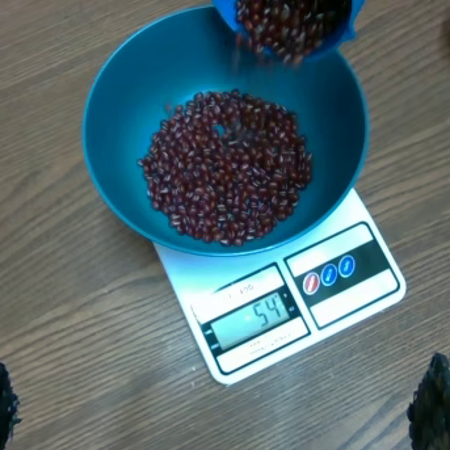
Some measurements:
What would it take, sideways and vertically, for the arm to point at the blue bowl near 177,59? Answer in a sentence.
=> Translate 3.1 centimeters to the left and 5.3 centimeters up.
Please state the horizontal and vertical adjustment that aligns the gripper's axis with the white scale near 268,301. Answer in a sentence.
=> To line the gripper up with the white scale near 268,301 in its own frame, it should move 3.3 centimeters to the right and 10.0 centimeters down.
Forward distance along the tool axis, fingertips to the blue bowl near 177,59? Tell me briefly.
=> 25.1 centimeters more.
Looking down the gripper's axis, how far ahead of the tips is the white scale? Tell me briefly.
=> Estimated 17.9 centimeters.
